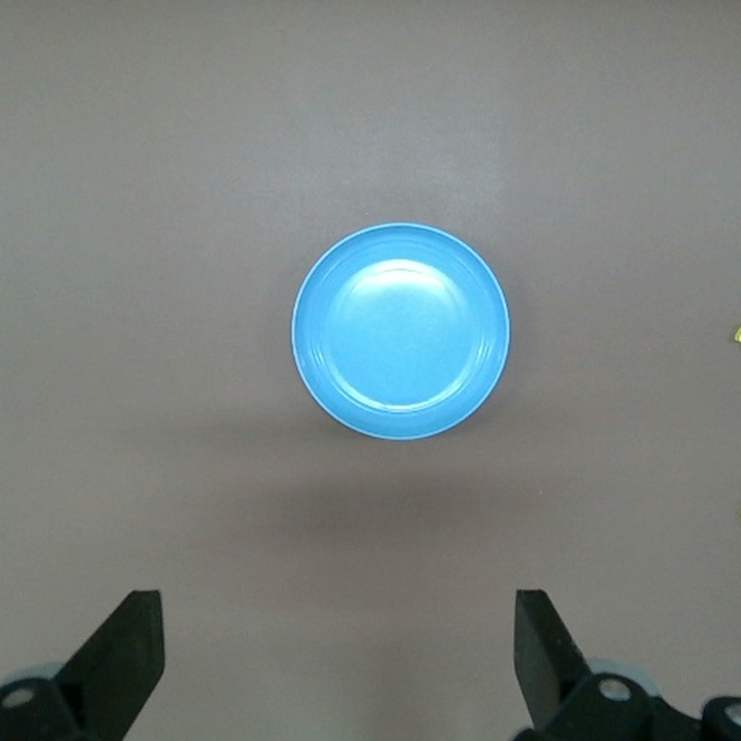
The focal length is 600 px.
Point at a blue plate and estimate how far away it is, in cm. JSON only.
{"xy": [399, 323], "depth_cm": 56.1}
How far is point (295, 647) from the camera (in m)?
0.618
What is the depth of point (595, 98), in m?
0.532
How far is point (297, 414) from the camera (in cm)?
58.0
